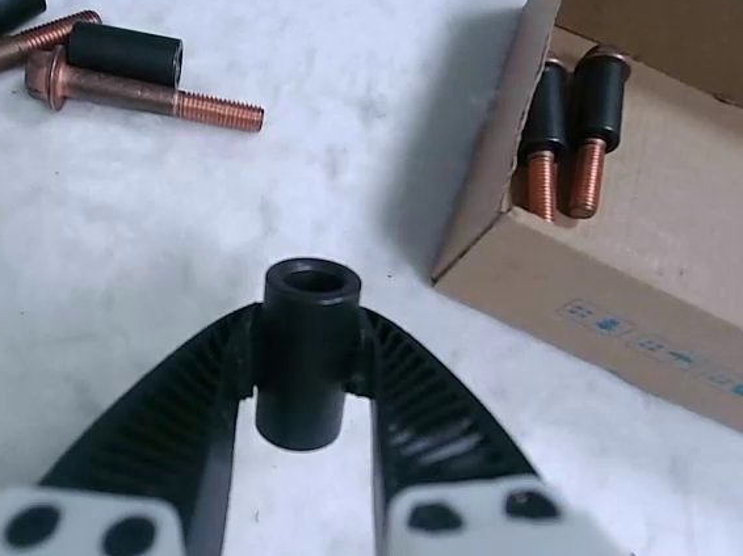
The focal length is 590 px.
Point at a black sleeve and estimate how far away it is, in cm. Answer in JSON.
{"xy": [311, 370], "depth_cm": 11.9}
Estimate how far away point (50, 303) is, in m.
0.166
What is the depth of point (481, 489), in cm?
7.9
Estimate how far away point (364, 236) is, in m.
0.196
